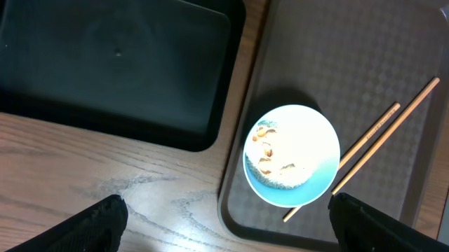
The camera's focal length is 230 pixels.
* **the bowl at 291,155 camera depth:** 0.298 metres.
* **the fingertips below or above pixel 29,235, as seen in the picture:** Above.
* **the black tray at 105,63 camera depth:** 0.269 metres.
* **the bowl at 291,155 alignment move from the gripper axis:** 0.085 metres to the right and 0.093 metres down.
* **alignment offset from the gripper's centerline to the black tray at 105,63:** 0.143 metres to the left and 0.021 metres up.
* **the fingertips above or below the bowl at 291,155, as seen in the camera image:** Below.
